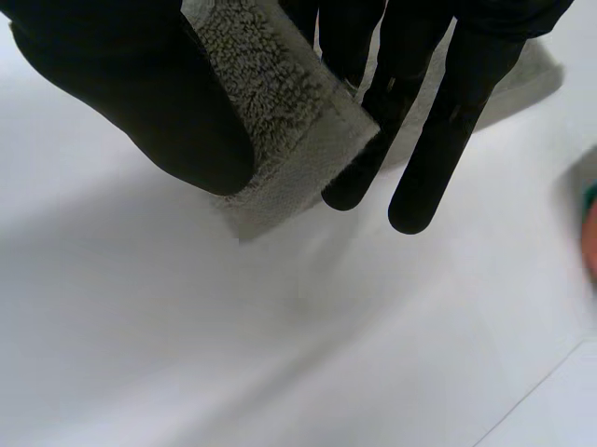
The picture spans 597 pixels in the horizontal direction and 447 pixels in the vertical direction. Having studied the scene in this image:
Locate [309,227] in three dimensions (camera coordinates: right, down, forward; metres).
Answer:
(0.008, 0.004, 0.206)

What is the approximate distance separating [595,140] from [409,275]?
230mm

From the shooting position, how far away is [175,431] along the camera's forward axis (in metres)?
0.171

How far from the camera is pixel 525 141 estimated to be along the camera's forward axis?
0.895 feet

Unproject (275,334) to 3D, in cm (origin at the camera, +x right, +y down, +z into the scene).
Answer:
(-1.0, 6.0, 19.2)

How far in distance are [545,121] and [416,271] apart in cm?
17.9

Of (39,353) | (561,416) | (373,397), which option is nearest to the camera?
(39,353)

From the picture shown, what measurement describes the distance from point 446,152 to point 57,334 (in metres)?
0.184

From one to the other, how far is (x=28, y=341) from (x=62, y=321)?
1.5 centimetres

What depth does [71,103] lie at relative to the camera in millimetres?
186

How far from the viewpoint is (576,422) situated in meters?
0.242

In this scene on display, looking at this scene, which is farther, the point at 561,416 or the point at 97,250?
the point at 561,416

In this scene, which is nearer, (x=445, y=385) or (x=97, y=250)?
(x=97, y=250)

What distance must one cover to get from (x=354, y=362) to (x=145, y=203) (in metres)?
0.140

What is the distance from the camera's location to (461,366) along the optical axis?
22.1 cm

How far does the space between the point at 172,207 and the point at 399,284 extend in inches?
5.33

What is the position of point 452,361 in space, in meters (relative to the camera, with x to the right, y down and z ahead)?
(0.095, 0.085, 0.220)

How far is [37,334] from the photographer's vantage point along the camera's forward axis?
16.4cm

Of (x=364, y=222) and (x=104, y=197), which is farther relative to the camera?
(x=364, y=222)

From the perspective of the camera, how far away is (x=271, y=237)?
0.200m

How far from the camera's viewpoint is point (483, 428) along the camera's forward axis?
0.219 metres

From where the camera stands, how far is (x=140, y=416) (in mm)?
169

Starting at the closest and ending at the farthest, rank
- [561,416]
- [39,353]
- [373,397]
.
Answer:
[39,353], [373,397], [561,416]
